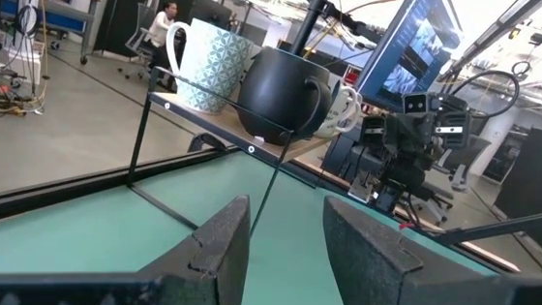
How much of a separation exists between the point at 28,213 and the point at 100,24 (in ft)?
13.671

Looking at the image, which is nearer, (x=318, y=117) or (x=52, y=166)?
(x=318, y=117)

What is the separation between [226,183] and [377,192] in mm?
370

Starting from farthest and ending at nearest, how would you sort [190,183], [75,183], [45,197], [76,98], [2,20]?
1. [76,98]
2. [2,20]
3. [190,183]
4. [75,183]
5. [45,197]

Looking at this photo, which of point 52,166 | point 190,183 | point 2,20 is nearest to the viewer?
point 190,183

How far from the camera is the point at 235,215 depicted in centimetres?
8.7

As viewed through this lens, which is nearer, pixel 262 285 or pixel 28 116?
pixel 262 285

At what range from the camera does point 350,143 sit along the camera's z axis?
82.3 centimetres

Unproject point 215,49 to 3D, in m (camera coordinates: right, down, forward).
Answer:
(-0.067, -0.122, 0.371)

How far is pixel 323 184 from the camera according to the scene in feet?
2.552

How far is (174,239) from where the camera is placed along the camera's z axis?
38.3 cm

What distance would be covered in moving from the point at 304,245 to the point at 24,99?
3.100m

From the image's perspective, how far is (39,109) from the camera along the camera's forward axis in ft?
8.471

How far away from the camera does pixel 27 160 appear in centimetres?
184.7

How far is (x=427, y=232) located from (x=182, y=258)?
0.767 m

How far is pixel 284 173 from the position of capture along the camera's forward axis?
0.769 metres

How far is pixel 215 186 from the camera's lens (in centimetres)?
56.3

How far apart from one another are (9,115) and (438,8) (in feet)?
9.294

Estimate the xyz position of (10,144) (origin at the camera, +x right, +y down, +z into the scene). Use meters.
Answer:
(-1.684, -0.050, 1.939)

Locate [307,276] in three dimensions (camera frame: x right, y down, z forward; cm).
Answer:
(4.8, 16.5, 41.7)

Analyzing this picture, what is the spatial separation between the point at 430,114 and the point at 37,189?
1.938 ft

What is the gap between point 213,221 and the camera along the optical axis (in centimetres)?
8.3

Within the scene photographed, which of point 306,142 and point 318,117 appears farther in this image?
point 306,142
